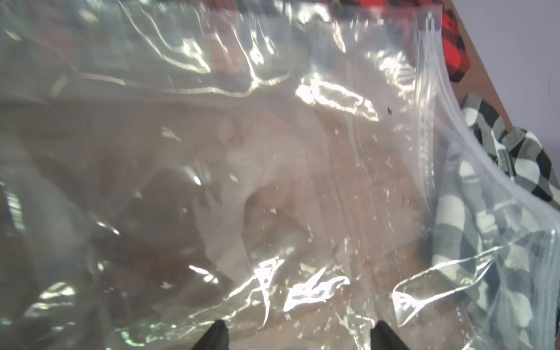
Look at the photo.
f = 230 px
From where the picture was taken, the point at (408, 344) is about 0.209 meters away.
Judging by eye, the point at (522, 136) is 0.363 meters from the camera.
For the point at (381, 341) versus the point at (63, 237), closer to the camera is the point at (381, 341).
Seen from the camera, the point at (390, 265) lies at a depth of 0.229 meters.
The point at (146, 280) and the point at (238, 186) differ in depth, and the closer of them is the point at (146, 280).
The segment joining the point at (63, 237) and the point at (381, 341) has a length of 0.190 meters.
